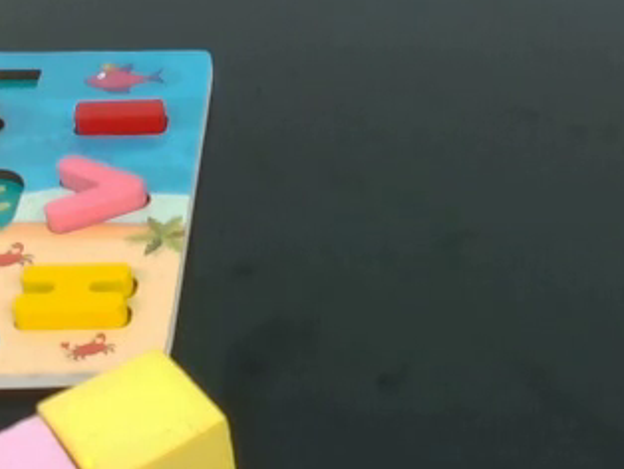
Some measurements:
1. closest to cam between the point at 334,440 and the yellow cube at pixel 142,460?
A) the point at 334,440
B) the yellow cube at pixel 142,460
B
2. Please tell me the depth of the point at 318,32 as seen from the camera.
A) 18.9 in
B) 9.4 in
A
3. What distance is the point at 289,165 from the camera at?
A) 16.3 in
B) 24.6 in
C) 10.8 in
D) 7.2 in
A
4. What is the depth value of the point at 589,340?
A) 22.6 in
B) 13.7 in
B
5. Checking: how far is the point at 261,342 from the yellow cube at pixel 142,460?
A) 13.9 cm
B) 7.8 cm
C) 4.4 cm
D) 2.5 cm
B
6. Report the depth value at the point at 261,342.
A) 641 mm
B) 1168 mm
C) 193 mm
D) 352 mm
D
